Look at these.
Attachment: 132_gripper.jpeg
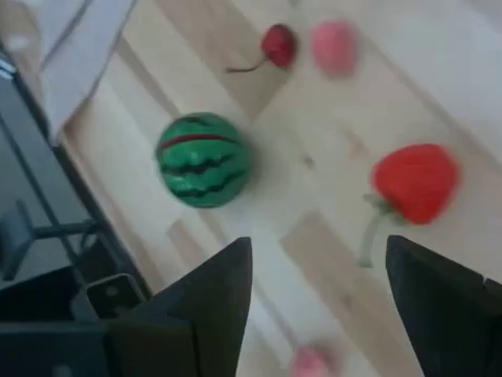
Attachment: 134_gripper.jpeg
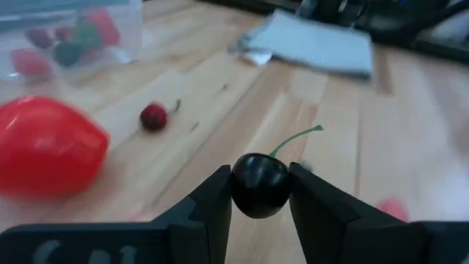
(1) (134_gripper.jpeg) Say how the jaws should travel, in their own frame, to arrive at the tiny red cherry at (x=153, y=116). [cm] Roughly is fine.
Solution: left by 8, up by 0 and forward by 9
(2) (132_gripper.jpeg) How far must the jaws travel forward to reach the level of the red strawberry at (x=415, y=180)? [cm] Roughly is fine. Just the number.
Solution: 6
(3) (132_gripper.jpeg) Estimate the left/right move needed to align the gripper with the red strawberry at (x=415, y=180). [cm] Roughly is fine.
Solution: right by 5
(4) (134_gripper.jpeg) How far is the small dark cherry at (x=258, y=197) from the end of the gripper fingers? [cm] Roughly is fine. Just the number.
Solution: 2
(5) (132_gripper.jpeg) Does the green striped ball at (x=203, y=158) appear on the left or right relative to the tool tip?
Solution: left
